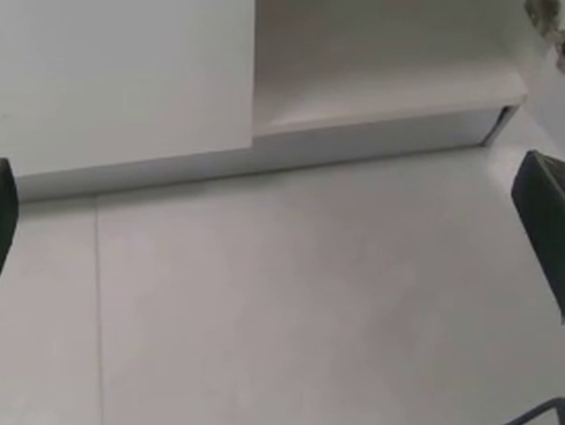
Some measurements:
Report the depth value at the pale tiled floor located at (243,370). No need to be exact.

Approx. 79 centimeters.

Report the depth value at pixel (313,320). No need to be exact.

Approx. 84 centimeters.

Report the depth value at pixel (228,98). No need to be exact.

Approx. 79 centimeters.

